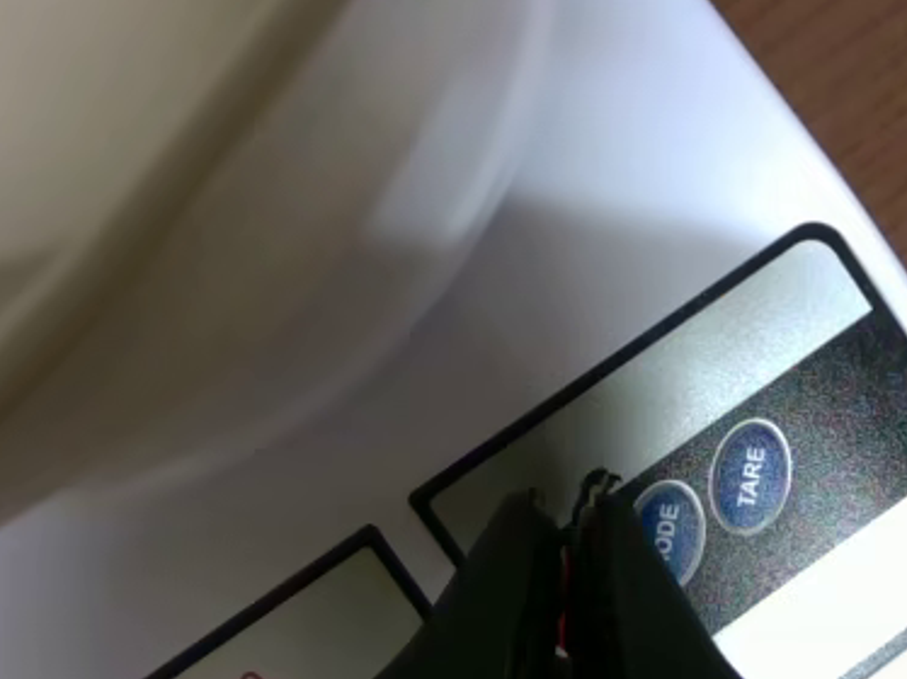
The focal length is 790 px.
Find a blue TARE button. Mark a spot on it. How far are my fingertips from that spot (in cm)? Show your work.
Where the fingertips would meet: at (563, 544), depth: about 9.5 cm
Blue TARE button: at (750, 469), depth: about 10.6 cm
Forward = object depth - fingertip depth = 10.6 - 9.5 = 1.1 cm
Right of the fingertips: about 2.5 cm
Down from the fingertips: about -0.6 cm
Straight-line distance = sqrt(forward^2 + right^2 + down^2) = sqrt(1.1^2 + 2.5^2 + (-0.6)^2) = 2.8 cm
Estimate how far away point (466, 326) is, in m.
0.106
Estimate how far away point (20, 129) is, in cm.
11.7
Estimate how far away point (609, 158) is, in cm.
10.9
